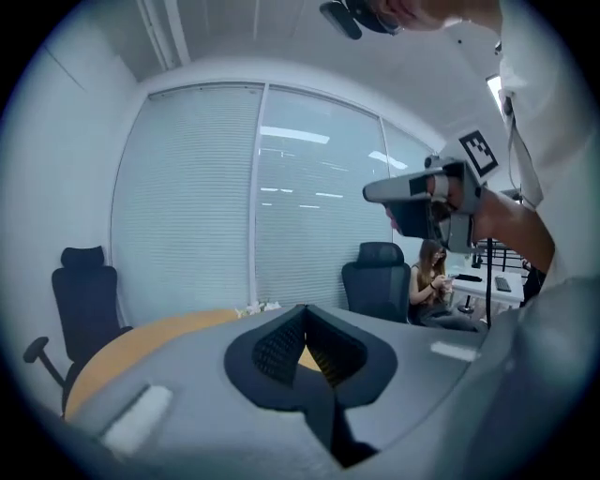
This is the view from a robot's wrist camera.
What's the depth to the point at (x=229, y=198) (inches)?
30.3 in
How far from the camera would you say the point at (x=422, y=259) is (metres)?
1.025 m
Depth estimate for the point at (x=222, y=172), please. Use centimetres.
75.2 cm
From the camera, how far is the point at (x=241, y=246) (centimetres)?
79.4 cm
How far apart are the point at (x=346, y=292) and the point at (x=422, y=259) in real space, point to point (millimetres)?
791 mm
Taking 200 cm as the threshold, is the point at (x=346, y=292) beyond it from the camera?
Nope
